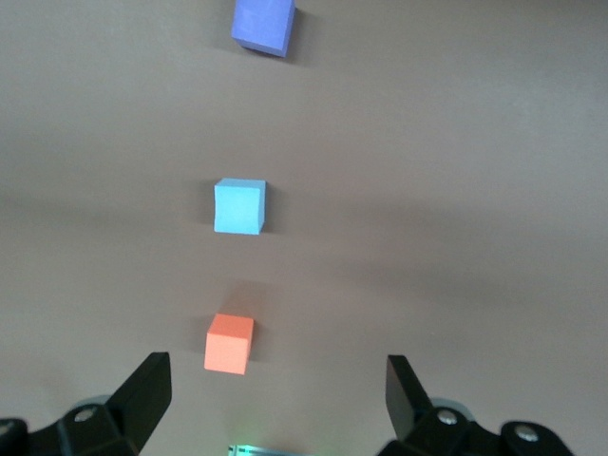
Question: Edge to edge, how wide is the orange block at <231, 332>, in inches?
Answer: 2.5

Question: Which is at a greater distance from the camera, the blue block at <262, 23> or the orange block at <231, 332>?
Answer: orange block

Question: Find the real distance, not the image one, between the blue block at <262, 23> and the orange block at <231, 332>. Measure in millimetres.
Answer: 416

